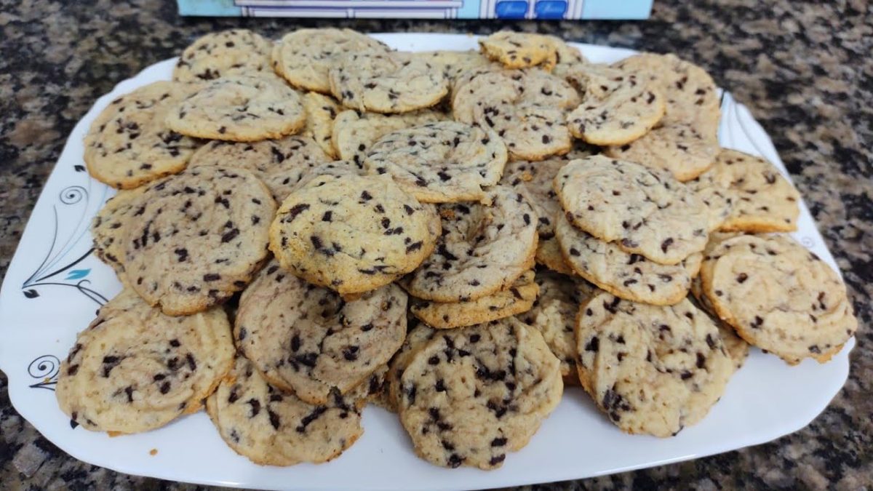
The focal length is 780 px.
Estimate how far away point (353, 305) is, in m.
0.311
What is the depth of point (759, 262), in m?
0.339
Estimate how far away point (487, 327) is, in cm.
31.8
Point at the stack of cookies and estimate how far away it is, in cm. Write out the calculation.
Location: (429, 249)
Edge pixels: (100, 249), (826, 268)
Apparent size = sqrt((826 - 100)^2 + (268 - 249)^2) = 726 px
Real size: about 30.3 cm
Depth = focal length * real size / apparent size = 780 * 30.3 / 726 = 32.6 cm
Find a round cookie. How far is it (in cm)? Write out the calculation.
Location: (142, 366)
Edge pixels: (57, 396), (230, 334)
Apparent size = sqrt((230 - 57)^2 + (396 - 334)^2) = 184 px
Real size: about 7.2 cm
Depth = focal length * real size / apparent size = 780 * 7.2 / 184 = 30.5 cm
